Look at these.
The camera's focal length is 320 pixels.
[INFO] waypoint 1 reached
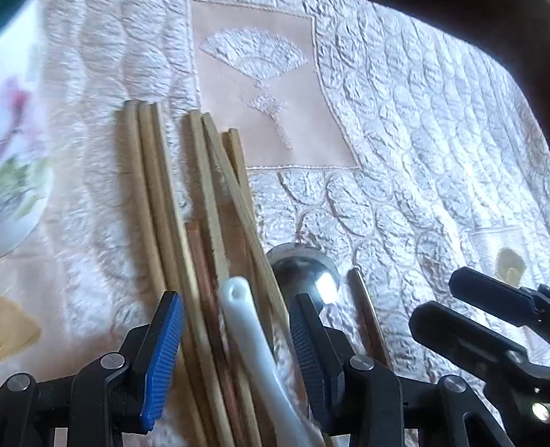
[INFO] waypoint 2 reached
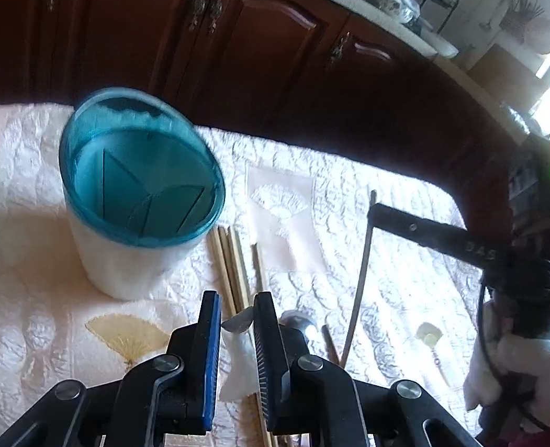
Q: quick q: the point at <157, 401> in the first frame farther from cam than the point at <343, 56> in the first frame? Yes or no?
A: No.
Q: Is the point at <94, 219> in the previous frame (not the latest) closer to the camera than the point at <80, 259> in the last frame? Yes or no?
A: Yes.
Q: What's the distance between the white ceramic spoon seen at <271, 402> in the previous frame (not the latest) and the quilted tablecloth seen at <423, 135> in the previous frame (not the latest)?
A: 24.6 cm.
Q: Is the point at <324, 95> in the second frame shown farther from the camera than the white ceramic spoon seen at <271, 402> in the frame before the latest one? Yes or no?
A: Yes.
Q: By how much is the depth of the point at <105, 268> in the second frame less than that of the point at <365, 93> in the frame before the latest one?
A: 3.7 cm.
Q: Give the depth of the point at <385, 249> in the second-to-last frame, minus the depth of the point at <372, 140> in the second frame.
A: -103.7 cm.
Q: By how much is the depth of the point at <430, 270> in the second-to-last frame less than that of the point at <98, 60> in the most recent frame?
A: 51.4 cm.
